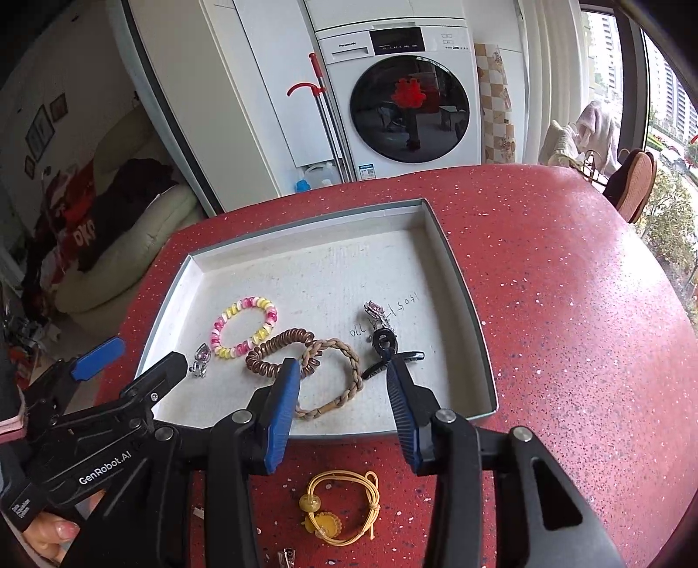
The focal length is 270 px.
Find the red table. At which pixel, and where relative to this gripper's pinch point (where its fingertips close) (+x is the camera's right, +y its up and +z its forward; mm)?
(567, 306), offset (195, 30, 42)

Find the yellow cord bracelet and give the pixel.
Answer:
[340,509]

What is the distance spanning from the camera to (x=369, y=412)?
168mm

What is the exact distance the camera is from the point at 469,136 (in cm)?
91.2

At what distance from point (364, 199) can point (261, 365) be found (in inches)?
9.97

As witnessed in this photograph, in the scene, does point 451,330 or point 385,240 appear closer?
point 451,330

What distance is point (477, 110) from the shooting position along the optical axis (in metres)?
0.81

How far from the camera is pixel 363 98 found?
84.2 centimetres

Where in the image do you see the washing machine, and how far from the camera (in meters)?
(406,101), 0.831 meters

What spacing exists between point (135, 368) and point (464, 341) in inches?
14.19

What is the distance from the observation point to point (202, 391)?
0.21 metres

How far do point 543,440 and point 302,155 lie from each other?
127.6cm

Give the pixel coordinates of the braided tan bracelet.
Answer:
[345, 372]

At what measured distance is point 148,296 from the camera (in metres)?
0.34

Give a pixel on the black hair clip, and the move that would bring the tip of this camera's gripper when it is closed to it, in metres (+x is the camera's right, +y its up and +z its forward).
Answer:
[386,345], offset (0.029, 0.005, 0.049)

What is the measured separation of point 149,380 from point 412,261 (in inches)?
8.99

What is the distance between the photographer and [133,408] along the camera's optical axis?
0.307 ft

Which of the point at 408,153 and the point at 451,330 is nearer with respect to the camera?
the point at 451,330

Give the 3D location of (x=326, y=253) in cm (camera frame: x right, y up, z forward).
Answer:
(-1.6, 4.8, 28.0)

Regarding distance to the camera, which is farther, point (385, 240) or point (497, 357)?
point (385, 240)

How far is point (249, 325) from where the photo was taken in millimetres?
241

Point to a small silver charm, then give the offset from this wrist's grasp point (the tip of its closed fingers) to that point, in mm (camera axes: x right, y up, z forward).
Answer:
(378, 315), offset (26, 24, 71)

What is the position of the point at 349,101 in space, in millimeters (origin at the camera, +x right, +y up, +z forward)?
(30, 778, 853)
